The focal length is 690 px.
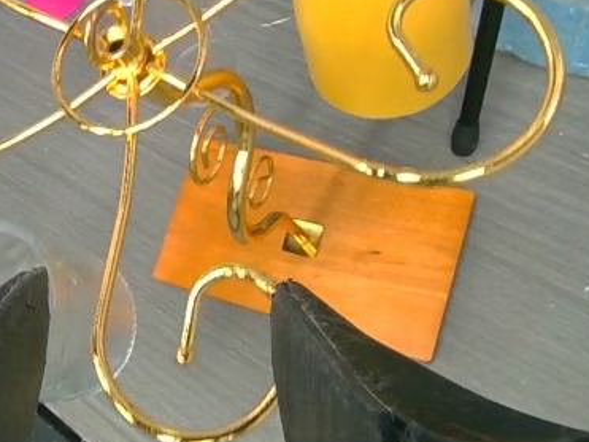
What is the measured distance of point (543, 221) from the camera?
1.643 ft

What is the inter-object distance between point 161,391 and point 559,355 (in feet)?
0.91

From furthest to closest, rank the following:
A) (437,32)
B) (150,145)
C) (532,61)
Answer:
(150,145), (532,61), (437,32)

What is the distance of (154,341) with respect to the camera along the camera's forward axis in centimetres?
53.6

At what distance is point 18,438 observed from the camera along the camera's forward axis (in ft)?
0.38

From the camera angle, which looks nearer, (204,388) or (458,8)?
(458,8)

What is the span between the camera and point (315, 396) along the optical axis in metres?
0.11

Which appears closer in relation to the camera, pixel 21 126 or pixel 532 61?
pixel 532 61

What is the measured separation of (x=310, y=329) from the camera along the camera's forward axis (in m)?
0.11

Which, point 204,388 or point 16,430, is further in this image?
point 204,388

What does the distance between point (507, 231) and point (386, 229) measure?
0.08 metres

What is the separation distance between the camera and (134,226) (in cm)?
56.5

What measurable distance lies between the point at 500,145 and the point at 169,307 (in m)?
0.27

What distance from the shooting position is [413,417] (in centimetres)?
7.9

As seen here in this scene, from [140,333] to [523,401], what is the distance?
27.6cm

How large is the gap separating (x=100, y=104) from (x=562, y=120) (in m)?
0.37

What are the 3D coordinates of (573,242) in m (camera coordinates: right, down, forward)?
(0.181, 0.014, 0.494)

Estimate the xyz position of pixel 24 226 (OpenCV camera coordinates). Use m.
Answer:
(-0.243, 0.005, 0.588)

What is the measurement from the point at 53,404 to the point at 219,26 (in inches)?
13.84

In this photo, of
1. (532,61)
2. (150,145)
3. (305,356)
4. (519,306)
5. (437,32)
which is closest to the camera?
(305,356)

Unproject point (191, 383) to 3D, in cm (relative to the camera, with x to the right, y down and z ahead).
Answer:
(-8.0, 12.5, 52.1)

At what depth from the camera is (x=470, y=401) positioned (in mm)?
87

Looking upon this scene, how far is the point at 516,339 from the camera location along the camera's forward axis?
48.5cm
